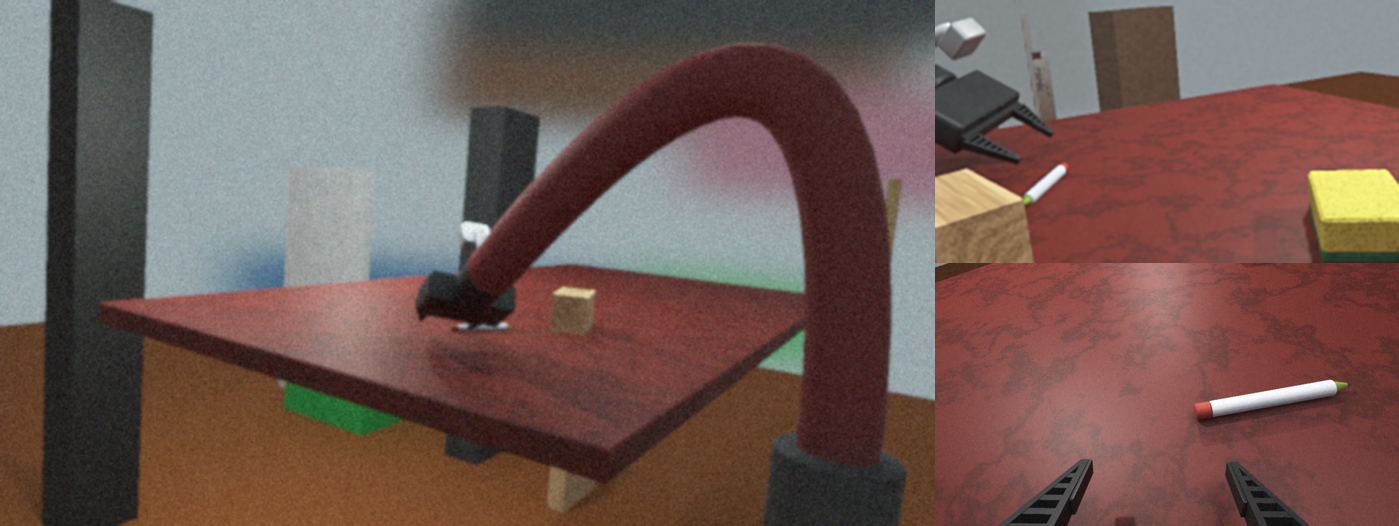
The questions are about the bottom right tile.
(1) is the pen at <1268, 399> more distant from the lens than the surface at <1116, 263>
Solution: No.
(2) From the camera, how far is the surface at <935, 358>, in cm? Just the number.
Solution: 23.0
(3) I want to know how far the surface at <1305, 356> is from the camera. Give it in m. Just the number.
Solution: 0.181
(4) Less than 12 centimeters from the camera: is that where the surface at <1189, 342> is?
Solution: No.
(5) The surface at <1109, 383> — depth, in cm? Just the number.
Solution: 18.4
